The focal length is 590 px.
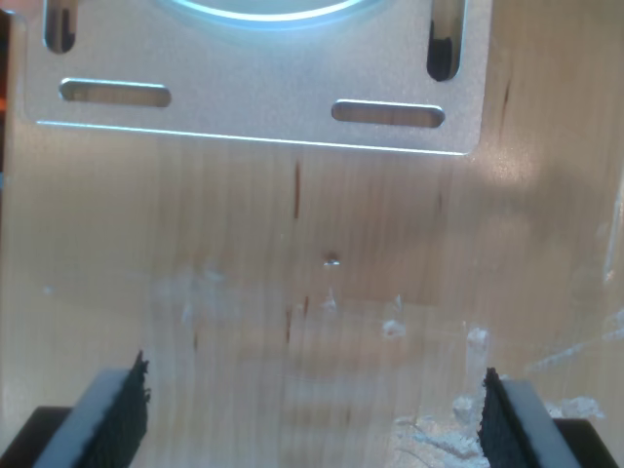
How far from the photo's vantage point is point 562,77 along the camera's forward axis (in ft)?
0.54

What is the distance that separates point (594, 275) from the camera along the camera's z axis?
0.17 meters

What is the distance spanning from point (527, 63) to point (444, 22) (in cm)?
2.6

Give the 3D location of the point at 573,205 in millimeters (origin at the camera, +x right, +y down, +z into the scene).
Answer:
(72, -8, 169)

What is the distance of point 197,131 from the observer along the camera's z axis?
168 mm

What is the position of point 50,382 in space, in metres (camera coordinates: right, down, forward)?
(-0.081, 0.046, 0.181)

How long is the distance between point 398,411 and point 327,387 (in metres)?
0.02

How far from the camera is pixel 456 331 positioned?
174mm

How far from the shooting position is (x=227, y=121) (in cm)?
16.7

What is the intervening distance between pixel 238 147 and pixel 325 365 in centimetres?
6.9

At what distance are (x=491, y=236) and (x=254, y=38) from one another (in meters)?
0.09

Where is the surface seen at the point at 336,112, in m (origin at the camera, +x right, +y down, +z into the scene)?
(0.005, -0.034, 0.167)

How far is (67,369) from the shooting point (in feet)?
0.59

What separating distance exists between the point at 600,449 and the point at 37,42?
16.5 centimetres

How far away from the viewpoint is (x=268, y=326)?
176 mm

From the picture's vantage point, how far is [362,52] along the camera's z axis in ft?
0.54

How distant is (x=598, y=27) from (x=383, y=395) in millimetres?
120

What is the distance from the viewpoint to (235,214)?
0.564 ft
